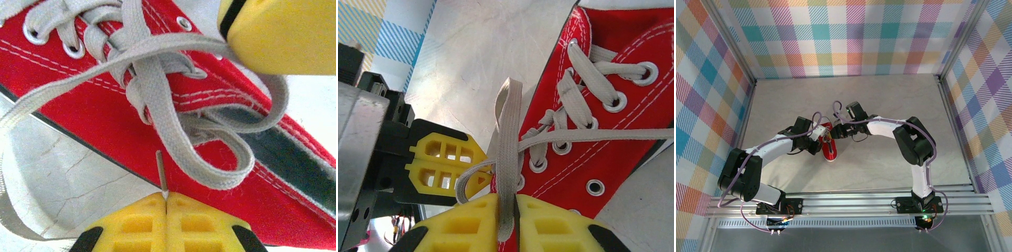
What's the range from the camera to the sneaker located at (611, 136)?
Approximately 3.5 inches.

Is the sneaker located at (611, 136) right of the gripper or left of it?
For the sneaker located at (611, 136), it's right.

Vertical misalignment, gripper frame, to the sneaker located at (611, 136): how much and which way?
Target offset 1.2 inches up.

